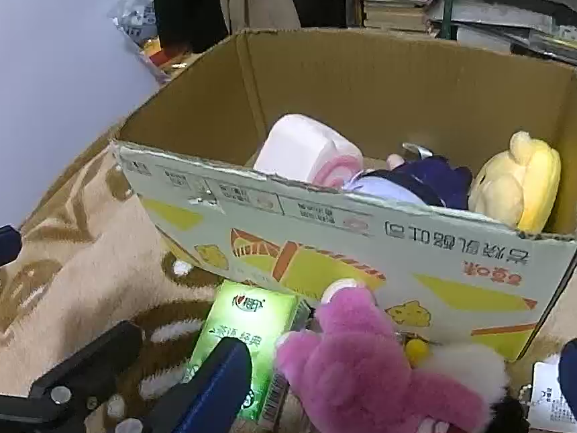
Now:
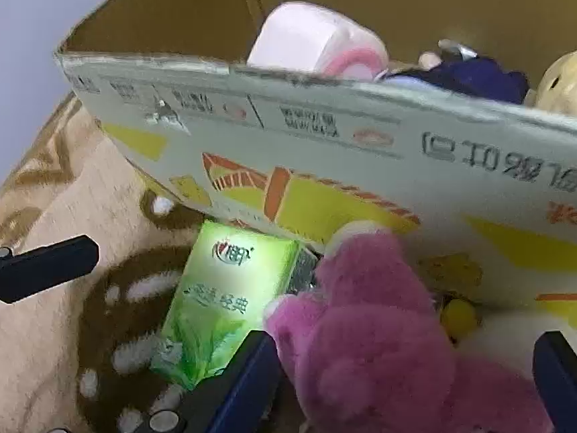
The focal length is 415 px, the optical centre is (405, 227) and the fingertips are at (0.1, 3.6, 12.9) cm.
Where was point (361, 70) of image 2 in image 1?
[343, 171]
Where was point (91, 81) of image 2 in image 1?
[146, 167]
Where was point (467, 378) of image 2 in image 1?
[420, 380]
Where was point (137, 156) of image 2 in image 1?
[169, 227]
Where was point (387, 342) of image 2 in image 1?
[364, 352]
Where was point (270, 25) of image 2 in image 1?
[274, 133]
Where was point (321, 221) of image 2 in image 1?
[316, 281]
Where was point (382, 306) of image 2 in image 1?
[360, 331]
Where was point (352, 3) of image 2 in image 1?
[336, 110]
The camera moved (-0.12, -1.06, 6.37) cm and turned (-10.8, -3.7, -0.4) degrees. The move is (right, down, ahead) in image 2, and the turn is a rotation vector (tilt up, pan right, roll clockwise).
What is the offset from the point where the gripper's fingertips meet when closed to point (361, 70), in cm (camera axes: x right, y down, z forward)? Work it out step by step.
In image 1: (343, 171)
Lens distortion: too large to triangulate
Depth by eye ≈ 16.6 cm
Right of the camera ≈ -1.9 cm
Down from the camera ≈ -6.7 cm
Offset = (right, down, depth) - fingertips = (-1.9, -6.7, 16.6) - (0.1, 3.6, 12.9) = (-2.0, -10.3, 3.7) cm
Between the fingers? no
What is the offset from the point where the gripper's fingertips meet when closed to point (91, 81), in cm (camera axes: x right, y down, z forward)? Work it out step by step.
In image 1: (146, 167)
Lens distortion: too large to triangulate
Depth by eye ≈ 11.8 cm
Right of the camera ≈ -12.1 cm
Down from the camera ≈ -5.6 cm
Offset = (right, down, depth) - fingertips = (-12.1, -5.6, 11.8) - (0.1, 3.6, 12.9) = (-12.2, -9.2, -1.1) cm
Between the fingers? no
